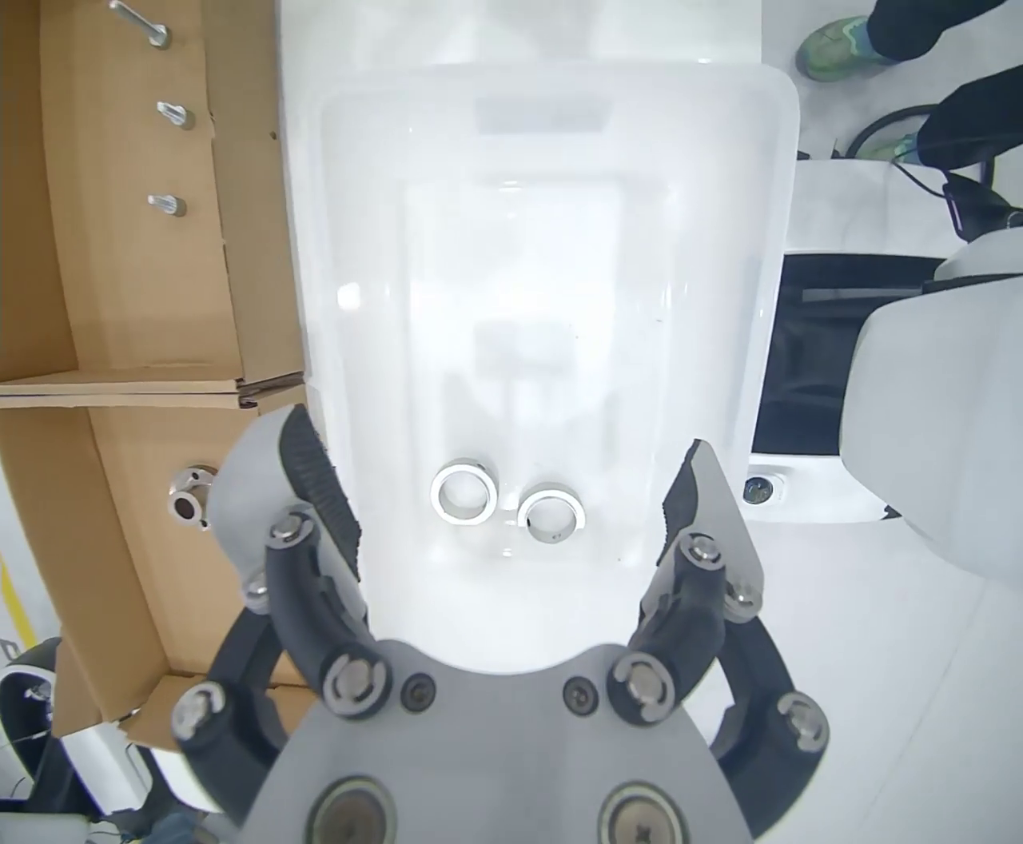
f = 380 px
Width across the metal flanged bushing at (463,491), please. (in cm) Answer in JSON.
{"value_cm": 4.9}
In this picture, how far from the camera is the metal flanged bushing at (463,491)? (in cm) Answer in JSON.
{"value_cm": 28.9}
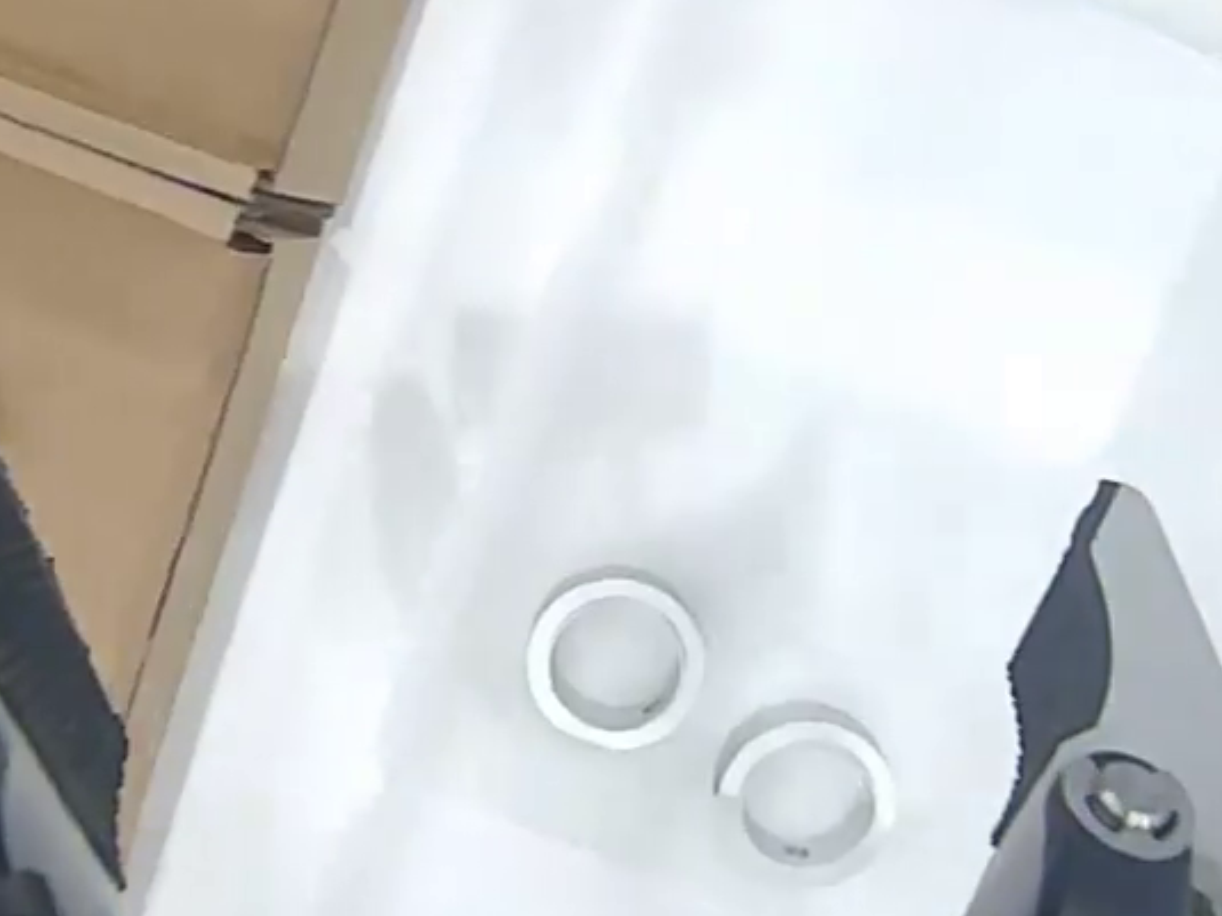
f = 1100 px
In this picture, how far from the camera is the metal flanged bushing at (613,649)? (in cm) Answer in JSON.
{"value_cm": 31.0}
